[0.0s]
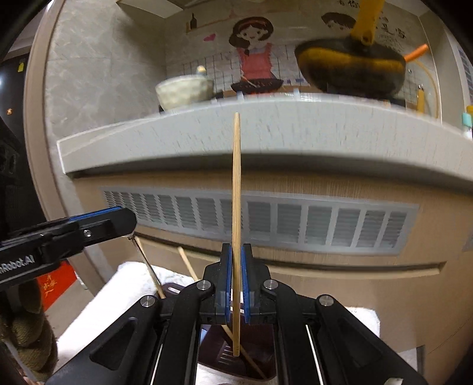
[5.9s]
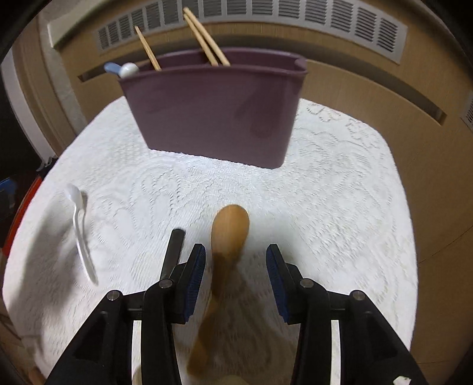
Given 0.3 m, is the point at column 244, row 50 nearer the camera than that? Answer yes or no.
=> Yes.
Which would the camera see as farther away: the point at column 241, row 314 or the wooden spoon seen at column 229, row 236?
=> The wooden spoon seen at column 229, row 236.
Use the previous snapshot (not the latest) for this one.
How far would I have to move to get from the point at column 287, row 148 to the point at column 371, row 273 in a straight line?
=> 0.240 m.
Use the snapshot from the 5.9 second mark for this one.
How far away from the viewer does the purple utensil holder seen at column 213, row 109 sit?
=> 0.141 m.
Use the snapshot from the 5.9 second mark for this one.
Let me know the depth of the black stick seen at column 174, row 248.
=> 0.137 m.
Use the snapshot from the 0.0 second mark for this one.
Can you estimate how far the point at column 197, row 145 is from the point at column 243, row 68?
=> 0.644 m.
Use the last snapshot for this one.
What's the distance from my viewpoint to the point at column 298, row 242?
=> 0.139 m.
